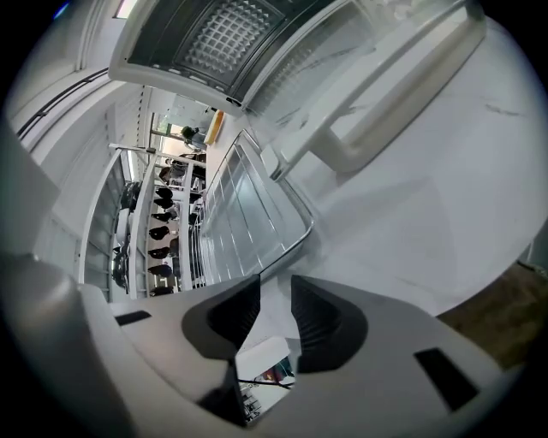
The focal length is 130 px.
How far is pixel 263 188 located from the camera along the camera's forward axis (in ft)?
0.532

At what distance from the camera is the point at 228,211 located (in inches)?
9.33

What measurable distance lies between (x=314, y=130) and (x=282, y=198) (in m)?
0.088

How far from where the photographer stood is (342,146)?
2.58 inches

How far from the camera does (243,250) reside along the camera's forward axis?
0.607 feet

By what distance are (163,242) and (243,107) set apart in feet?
6.018

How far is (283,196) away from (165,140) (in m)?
5.905

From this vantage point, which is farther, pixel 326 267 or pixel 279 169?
pixel 326 267

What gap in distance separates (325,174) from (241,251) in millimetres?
158

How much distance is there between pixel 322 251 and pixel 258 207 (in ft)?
0.326

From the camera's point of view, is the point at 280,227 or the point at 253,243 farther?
the point at 253,243

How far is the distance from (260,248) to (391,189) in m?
0.140

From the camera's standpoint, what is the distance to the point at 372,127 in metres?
0.062

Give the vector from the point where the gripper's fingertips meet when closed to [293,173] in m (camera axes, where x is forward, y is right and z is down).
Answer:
(0.020, 0.024, -0.094)

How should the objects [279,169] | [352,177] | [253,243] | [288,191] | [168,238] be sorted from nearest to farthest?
1. [279,169]
2. [352,177]
3. [288,191]
4. [253,243]
5. [168,238]

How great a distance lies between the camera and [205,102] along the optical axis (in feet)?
0.530

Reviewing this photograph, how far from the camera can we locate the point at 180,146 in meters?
3.923

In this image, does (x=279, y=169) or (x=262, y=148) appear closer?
(x=279, y=169)

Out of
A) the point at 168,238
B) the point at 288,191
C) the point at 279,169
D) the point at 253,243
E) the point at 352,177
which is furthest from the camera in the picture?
the point at 168,238

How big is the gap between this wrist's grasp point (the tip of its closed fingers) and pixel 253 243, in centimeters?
6.6

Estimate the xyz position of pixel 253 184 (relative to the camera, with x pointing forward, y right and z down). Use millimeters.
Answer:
(180, -34, -43)

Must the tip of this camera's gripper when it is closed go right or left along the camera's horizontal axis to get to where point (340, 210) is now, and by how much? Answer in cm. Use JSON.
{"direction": "right", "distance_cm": 5.4}

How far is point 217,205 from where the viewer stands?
0.287m

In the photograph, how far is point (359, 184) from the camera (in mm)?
81

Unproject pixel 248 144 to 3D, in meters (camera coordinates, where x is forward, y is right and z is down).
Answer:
(0.208, -0.049, -0.123)

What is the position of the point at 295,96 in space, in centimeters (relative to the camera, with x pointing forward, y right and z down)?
(13.5, 2.5, -15.6)

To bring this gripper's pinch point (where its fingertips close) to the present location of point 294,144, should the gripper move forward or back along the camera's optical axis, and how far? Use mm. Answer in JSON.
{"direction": "back", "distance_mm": 49}
